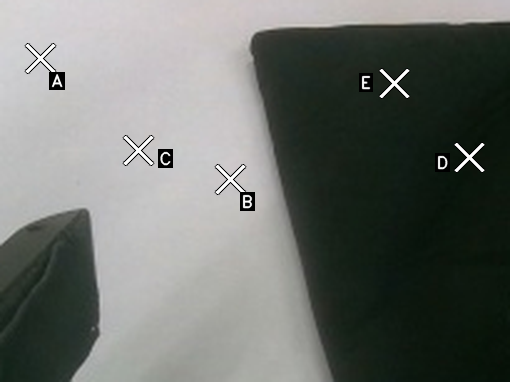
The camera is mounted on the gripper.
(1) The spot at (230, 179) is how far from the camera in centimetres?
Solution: about 19.0 centimeters
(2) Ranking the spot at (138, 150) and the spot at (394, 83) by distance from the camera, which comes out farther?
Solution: the spot at (394, 83)
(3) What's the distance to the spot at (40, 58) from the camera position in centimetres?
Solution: about 20.6 centimeters
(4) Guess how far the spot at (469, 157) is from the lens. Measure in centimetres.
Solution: about 21.3 centimeters
